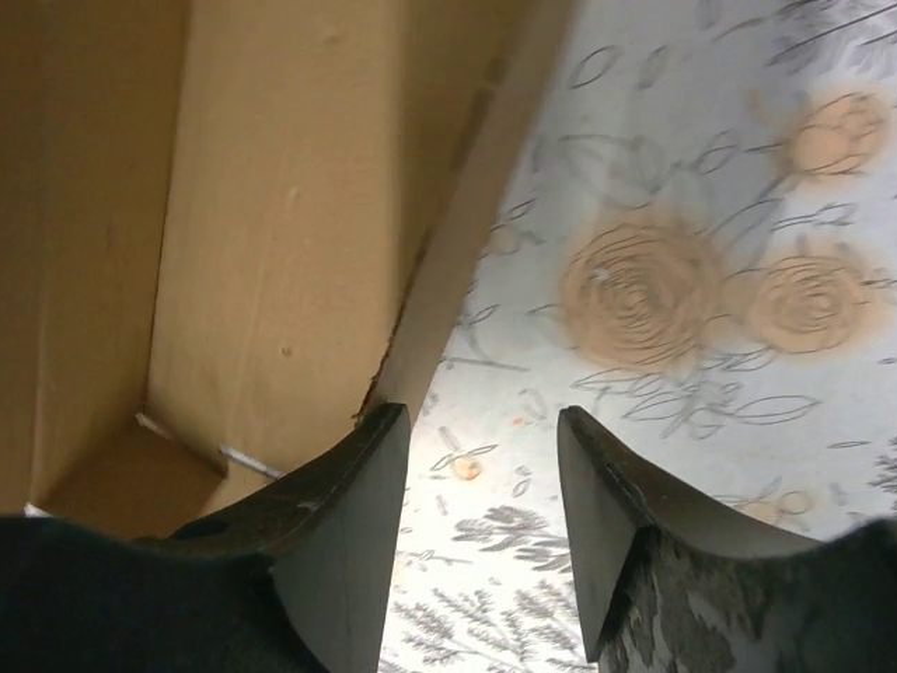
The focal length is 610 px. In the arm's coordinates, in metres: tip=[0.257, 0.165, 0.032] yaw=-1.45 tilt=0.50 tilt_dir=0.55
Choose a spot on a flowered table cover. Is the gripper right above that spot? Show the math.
Flowered table cover: at (774, 276)
Spot straight below the gripper: (505, 365)
Offset right in the image ≈ 0.068 m
Offset up in the image ≈ 0.031 m
Image right, in the arm's axes = (cos(yaw), sin(yaw)) = (cos(-1.45), sin(-1.45)) = (0.121, -0.993)
Image up, in the arm's axes = (-sin(yaw), cos(yaw)) = (0.993, 0.121)
Move = offset right × image right + offset up × image up = 0.068 × (0.121, -0.993) + 0.031 × (0.993, 0.121) = (0.039, -0.064) m
Goal = tip + move = (0.257, 0.165) + (0.039, -0.064) = (0.296, 0.101) m
Distance to move = √(0.039² + (-0.064)²) = 0.075 m
Lined up (within 0.02 m)? 0.075 ≥ 0.02, so no
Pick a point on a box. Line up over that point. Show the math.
Box: at (180, 168)
Spot straight below the gripper: (505, 365)
Offset right in the image ≈ -0.089 m
Offset up in the image ≈ 0.054 m
Image right, in the arm's axes = (cos(yaw), sin(yaw)) = (cos(-1.45), sin(-1.45)) = (0.121, -0.993)
Image up, in the arm's axes = (-sin(yaw), cos(yaw)) = (0.993, 0.121)
Move = offset right × image right + offset up × image up = -0.089 × (0.121, -0.993) + 0.054 × (0.993, 0.121) = (0.043, 0.095) m
Goal = tip + move = (0.257, 0.165) + (0.043, 0.095) = (0.300, 0.260) m
Distance to move = √(0.043² + 0.095²) = 0.104 m
Lined up before the move (within 0.02 m)? 0.104 ≥ 0.02, so no
